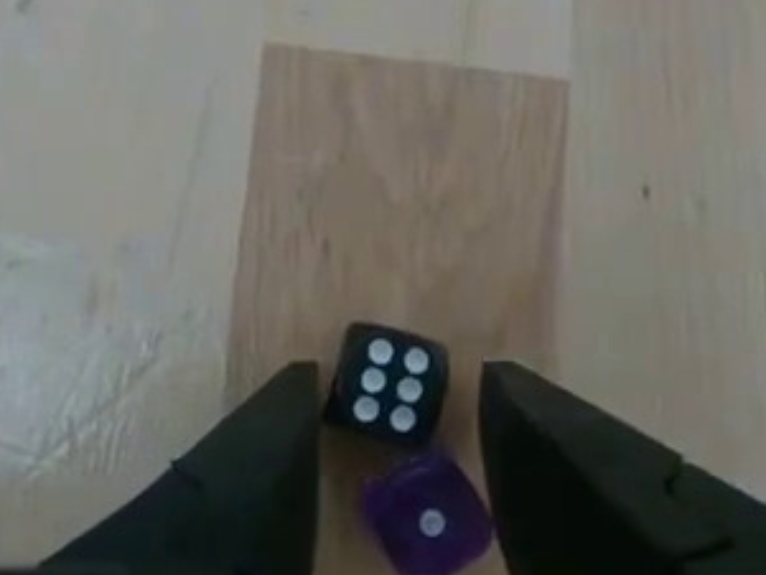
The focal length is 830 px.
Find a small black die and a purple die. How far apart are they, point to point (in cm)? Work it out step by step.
Small black die: at (388, 393), depth ≈ 10.2 cm
Purple die: at (426, 517), depth ≈ 9.9 cm
Gap across the image ≈ 1.5 cm
Depth gap = 10.2 - 9.9 = 0.3 cm
Distance = sqrt(gap across the image^2 + depth gap^2) = sqrt(1.5^2 + 0.3^2) = 1.5 cm
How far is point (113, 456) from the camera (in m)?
0.110
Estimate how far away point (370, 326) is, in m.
0.105
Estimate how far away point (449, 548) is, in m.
0.099
